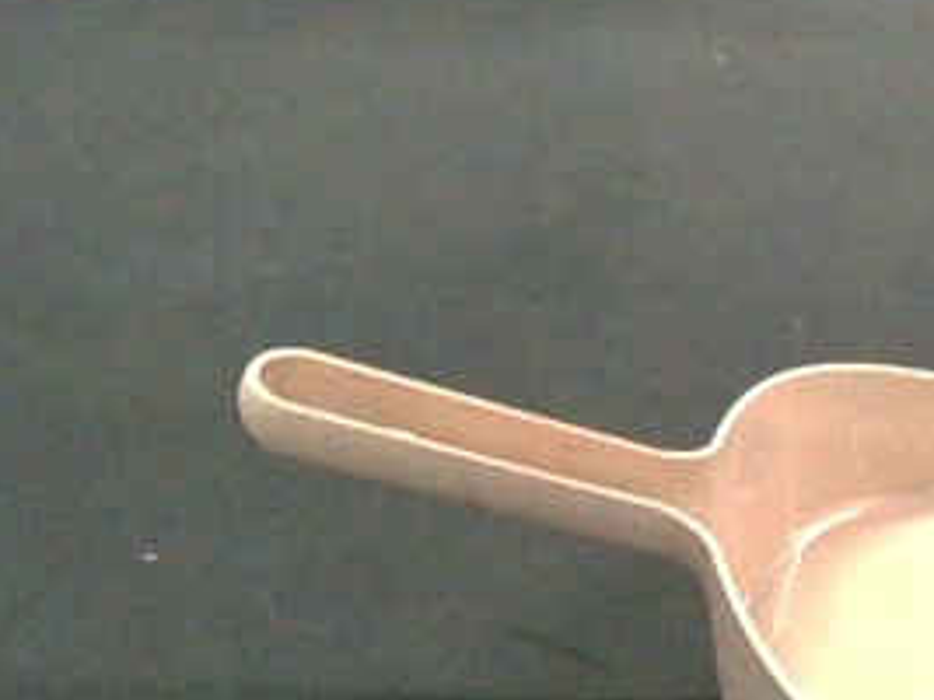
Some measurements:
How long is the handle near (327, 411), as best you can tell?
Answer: 0.124 metres
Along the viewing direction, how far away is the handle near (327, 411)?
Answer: 0.375 metres
